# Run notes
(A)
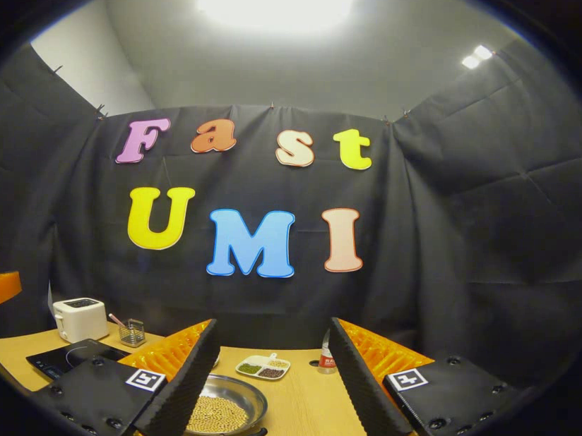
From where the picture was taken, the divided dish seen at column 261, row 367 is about 58.3 centimetres away.
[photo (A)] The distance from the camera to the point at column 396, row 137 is 117.7 centimetres.
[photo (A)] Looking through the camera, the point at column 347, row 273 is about 93.8 centimetres away.
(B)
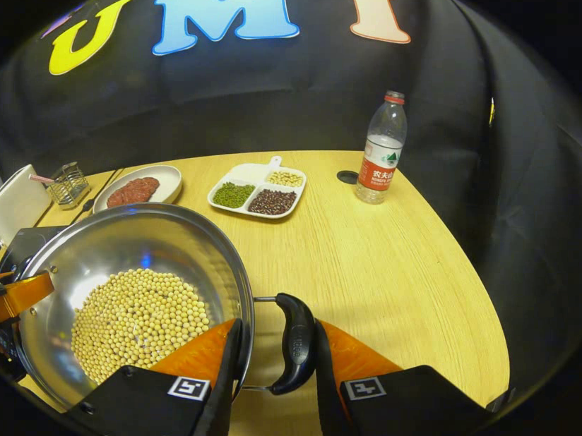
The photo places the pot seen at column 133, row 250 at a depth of 21.4 centimetres.
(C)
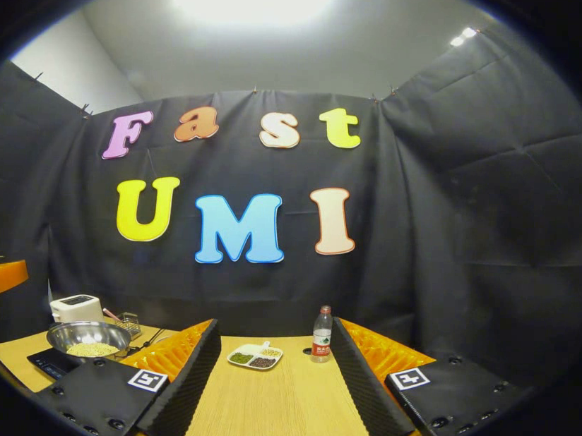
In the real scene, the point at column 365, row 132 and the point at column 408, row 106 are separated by 29.7 centimetres, point to point.
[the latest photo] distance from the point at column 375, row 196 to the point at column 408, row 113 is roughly 53.0 centimetres
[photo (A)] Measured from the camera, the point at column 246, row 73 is 202.5 centimetres away.
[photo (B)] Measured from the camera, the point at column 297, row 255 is 30.8 centimetres away.
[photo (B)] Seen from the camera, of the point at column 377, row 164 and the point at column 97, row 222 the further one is the point at column 377, row 164.
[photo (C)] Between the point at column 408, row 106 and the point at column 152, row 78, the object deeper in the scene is the point at column 152, row 78.
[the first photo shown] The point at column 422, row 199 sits 93.4 centimetres from the camera.
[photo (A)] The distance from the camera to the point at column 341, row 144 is 114.7 centimetres.
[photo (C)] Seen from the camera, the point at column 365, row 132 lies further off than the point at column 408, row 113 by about 16.8 centimetres.
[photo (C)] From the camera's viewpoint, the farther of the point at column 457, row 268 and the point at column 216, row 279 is the point at column 216, row 279.
